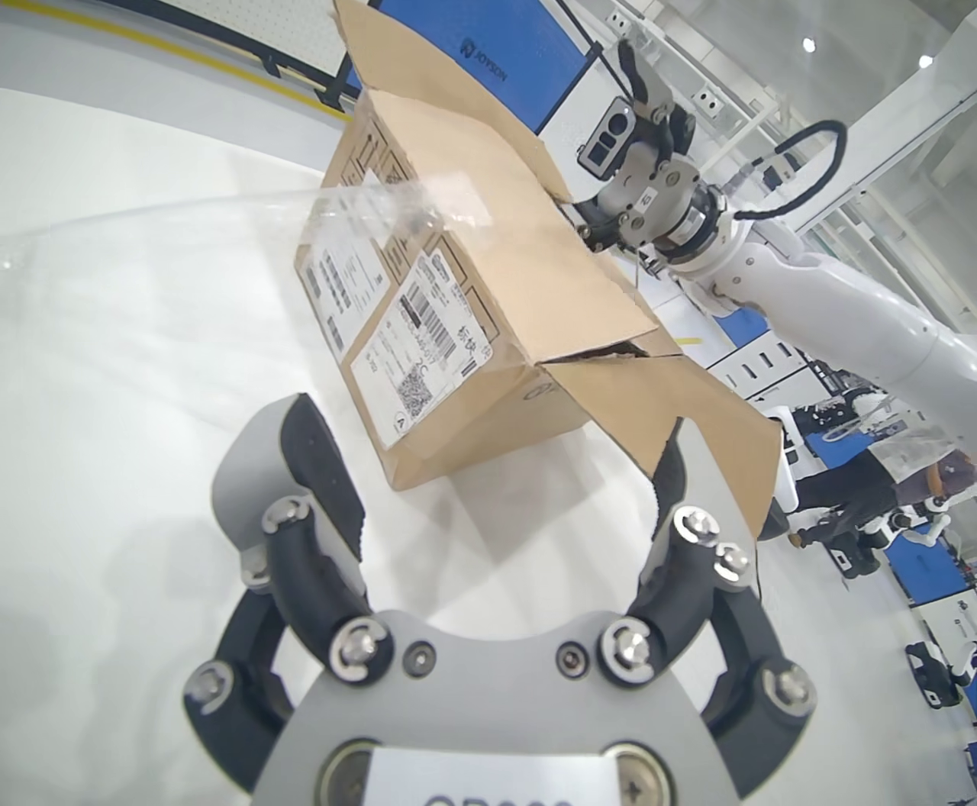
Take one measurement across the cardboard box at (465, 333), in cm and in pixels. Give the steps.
Actual size ~ 21.7 cm
Endpoints: (363, 418), (579, 240)
Apparent size = sqrt((579 - 363)**2 + (418 - 240)**2) = 280 px
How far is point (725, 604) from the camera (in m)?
0.075
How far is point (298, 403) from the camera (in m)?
0.099
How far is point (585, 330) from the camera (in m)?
0.225
